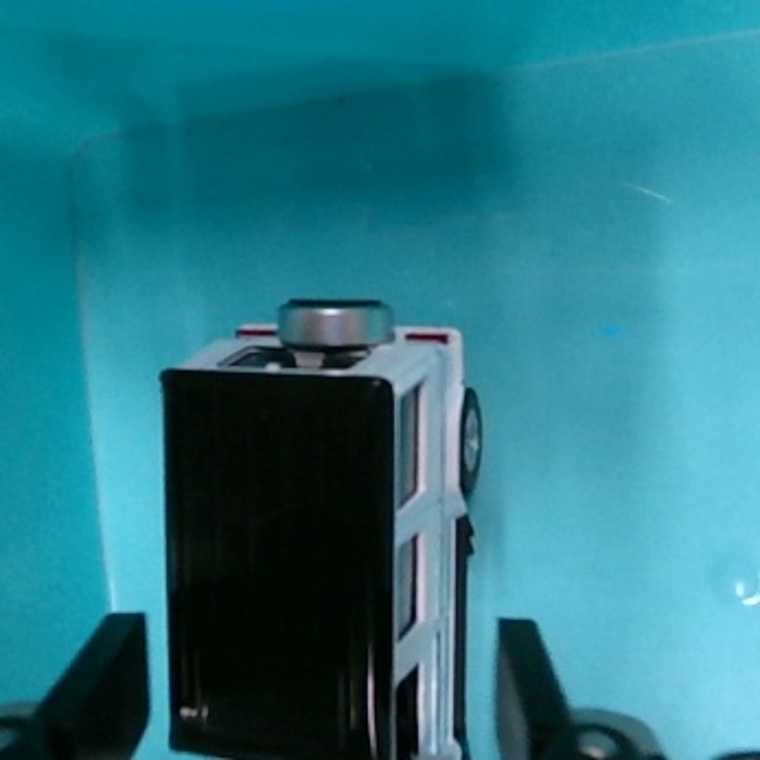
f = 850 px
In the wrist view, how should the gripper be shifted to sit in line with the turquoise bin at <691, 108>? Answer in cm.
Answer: right by 7.3; up by 10.6
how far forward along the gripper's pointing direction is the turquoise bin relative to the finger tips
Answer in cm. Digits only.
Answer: 1.8
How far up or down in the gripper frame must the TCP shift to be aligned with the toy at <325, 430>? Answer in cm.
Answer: up by 5.1
